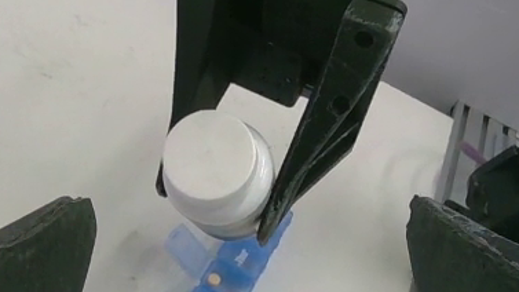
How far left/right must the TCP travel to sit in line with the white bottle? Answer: Left 1.3 cm
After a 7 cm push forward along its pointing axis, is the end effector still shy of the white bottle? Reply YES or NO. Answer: NO
